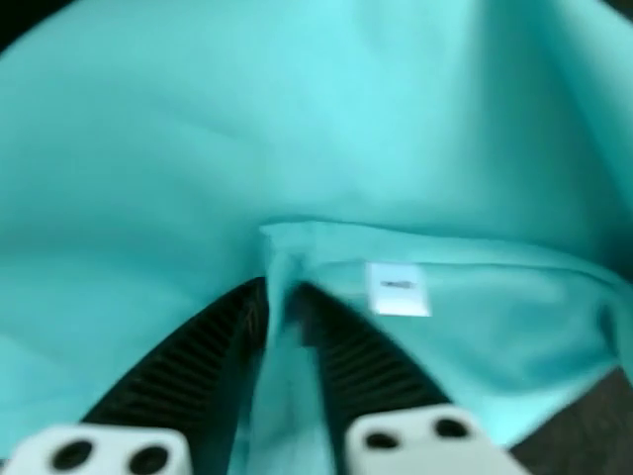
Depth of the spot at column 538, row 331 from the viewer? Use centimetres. It's 14.5 centimetres away.
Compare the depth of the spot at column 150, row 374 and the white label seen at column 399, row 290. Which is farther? The white label seen at column 399, row 290 sits farther back.
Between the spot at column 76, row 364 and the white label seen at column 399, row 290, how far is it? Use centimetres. It comes to 10.1 centimetres.
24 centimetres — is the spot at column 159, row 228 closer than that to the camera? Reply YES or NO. YES.
